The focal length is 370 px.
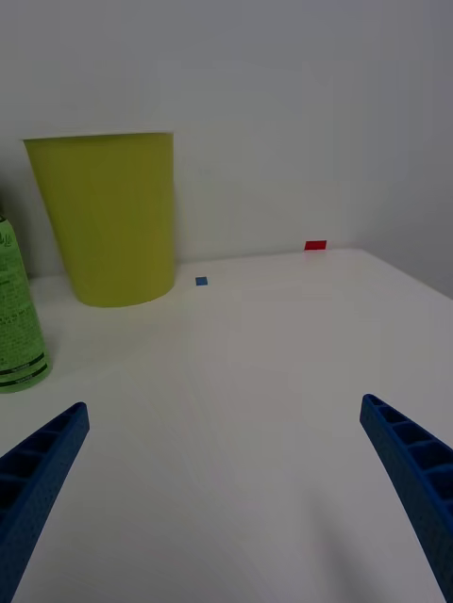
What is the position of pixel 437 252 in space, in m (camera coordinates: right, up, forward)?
(0.445, 0.106, 0.769)

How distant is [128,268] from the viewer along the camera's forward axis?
0.51 meters

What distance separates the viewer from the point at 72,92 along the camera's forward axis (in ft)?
1.80

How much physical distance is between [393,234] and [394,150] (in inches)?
6.32

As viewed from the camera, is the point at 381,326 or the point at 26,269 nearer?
the point at 381,326

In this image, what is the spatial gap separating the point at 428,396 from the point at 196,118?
514 millimetres

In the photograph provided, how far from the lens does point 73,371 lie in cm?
38.9

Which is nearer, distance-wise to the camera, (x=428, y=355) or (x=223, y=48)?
(x=428, y=355)

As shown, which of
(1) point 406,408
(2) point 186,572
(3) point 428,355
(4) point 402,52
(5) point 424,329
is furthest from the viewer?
(4) point 402,52

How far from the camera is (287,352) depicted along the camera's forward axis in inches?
15.95

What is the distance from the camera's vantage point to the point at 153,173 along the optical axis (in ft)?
1.56

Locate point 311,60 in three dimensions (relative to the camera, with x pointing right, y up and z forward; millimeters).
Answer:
(135, 379, 573)

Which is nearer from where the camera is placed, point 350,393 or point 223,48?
point 350,393

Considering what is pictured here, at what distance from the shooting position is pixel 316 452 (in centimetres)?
27.9

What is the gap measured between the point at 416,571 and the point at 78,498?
21.2cm

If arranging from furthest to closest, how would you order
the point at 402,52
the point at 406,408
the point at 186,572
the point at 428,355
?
the point at 402,52 → the point at 428,355 → the point at 406,408 → the point at 186,572

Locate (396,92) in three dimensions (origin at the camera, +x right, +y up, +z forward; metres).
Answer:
(0.287, 0.351, 0.612)

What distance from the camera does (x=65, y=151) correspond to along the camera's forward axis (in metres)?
0.43

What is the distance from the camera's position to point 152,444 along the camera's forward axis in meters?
0.29

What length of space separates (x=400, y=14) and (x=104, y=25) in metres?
0.44

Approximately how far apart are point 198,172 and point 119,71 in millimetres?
187

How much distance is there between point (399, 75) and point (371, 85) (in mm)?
49

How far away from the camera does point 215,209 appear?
66.3cm
